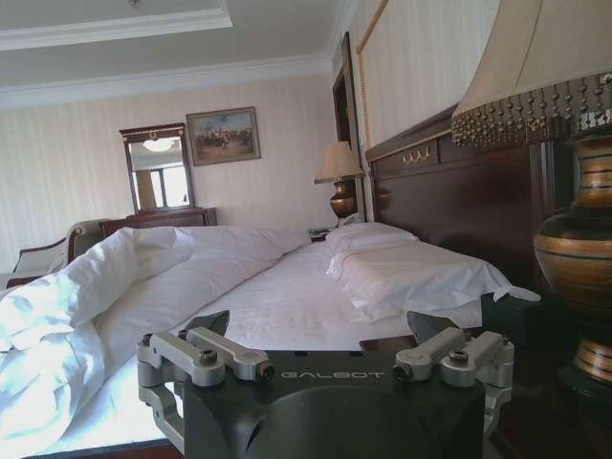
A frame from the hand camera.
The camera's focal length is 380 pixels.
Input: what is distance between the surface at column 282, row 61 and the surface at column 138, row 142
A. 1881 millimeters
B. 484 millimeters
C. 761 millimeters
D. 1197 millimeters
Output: A. 1881 millimeters
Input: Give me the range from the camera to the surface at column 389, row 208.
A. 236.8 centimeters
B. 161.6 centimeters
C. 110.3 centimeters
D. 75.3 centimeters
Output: A. 236.8 centimeters
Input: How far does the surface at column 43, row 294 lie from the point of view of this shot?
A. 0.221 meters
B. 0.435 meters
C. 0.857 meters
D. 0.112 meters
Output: C. 0.857 meters
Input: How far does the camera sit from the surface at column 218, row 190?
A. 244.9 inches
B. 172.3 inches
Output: B. 172.3 inches
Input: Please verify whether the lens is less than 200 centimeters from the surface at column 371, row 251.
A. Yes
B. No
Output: A. Yes
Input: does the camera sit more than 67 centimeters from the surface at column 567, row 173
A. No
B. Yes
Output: B. Yes
